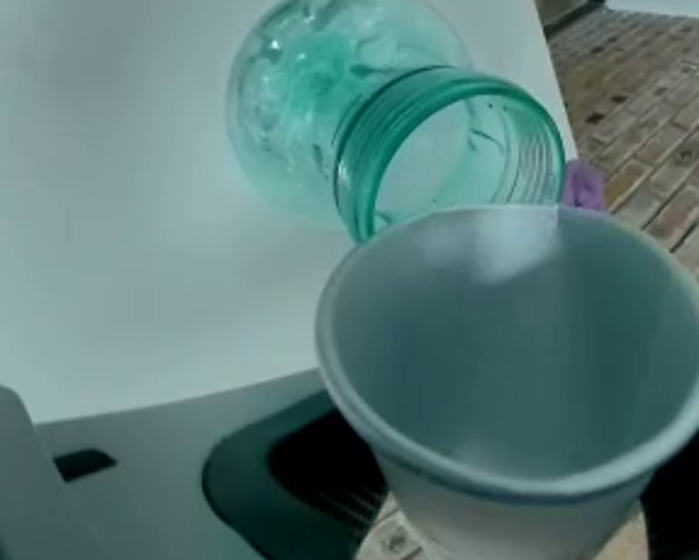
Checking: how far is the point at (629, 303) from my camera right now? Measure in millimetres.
74mm
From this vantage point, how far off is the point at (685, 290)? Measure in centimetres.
5.6cm
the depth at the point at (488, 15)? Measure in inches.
10.3in
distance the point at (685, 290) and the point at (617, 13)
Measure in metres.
1.371m
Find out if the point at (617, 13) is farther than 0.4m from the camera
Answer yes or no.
yes
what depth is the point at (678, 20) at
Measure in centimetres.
58.3cm
